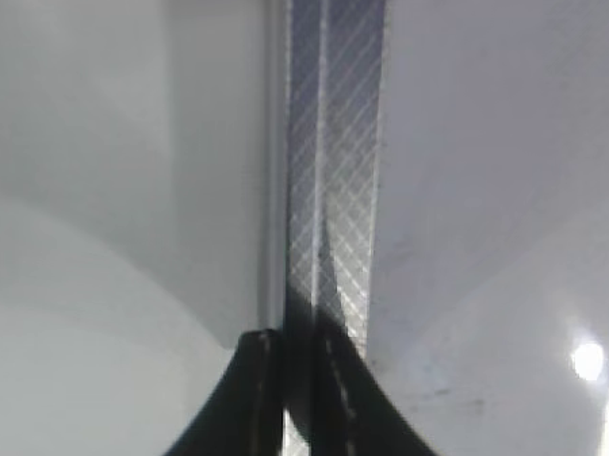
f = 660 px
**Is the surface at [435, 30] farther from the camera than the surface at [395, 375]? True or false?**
false

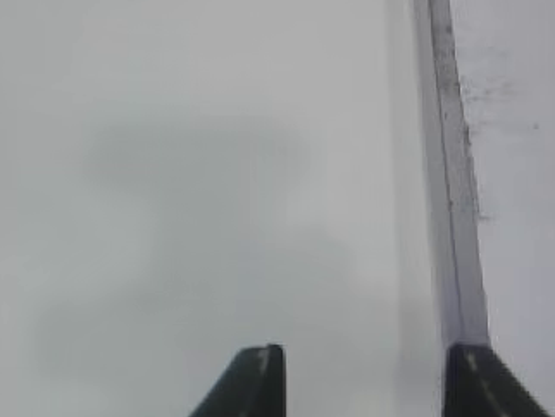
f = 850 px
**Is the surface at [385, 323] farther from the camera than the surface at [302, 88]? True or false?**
false

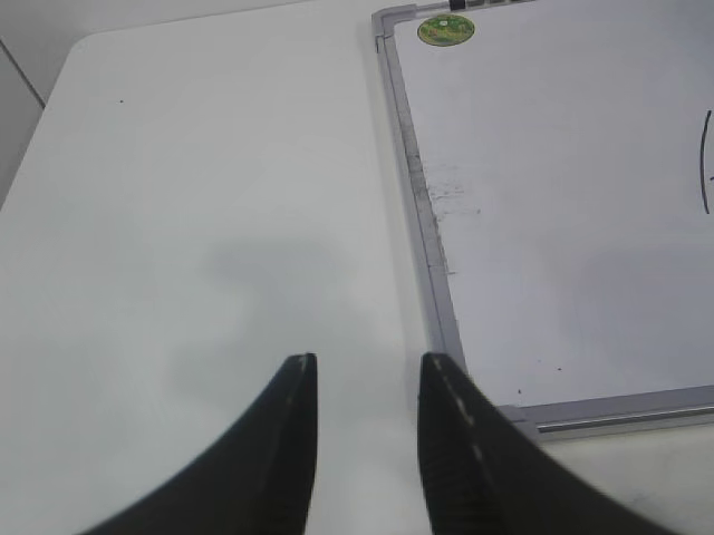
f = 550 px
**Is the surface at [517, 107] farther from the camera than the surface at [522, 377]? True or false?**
true

